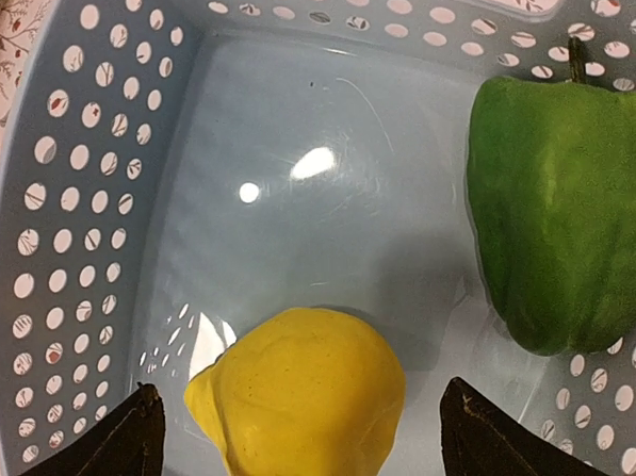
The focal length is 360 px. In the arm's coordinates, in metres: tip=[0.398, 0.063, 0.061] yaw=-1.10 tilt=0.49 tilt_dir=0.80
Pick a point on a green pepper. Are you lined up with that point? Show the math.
Green pepper: pixel (552, 173)
Spot straight below the gripper: (301, 403)
Gap right in the picture ≈ 0.063 m
Gap up in the picture ≈ 0.061 m
Picture right, in the arm's axes = (cos(yaw), sin(yaw)) = (cos(-1.10), sin(-1.10)) = (0.454, -0.891)
Picture up, in the arm's axes = (-sin(yaw), cos(yaw)) = (0.891, 0.454)
Move = gap right · picture right + gap up · picture up = 0.063 · (0.454, -0.891) + 0.061 · (0.891, 0.454) = (0.083, -0.028) m
Target = tip + move = (0.398, 0.063) + (0.083, -0.028) = (0.481, 0.035) m
Length of the move = √(0.083² + (-0.028)²) = 0.088 m
Lined up (within 0.02 m)? 0.088 ≥ 0.02, so no
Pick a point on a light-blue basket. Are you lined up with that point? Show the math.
Light-blue basket: pixel (234, 148)
Spot straight below the gripper: (301, 403)
Gap right in the picture ≈ -0.035 m
Gap up in the picture ≈ 0.084 m
Picture right, in the arm's axes = (cos(yaw), sin(yaw)) = (cos(-1.10), sin(-1.10)) = (0.454, -0.891)
Picture up, in the arm's axes = (-sin(yaw), cos(yaw)) = (0.891, 0.454)
Move = gap right · picture right + gap up · picture up = -0.035 · (0.454, -0.891) + 0.084 · (0.891, 0.454) = (0.059, 0.069) m
Target = tip + move = (0.398, 0.063) + (0.059, 0.069) = (0.457, 0.132) m
Length of the move = √(0.059² + 0.069²) = 0.091 m
Lined up (within 0.02 m)? 0.091 ≥ 0.02, so no
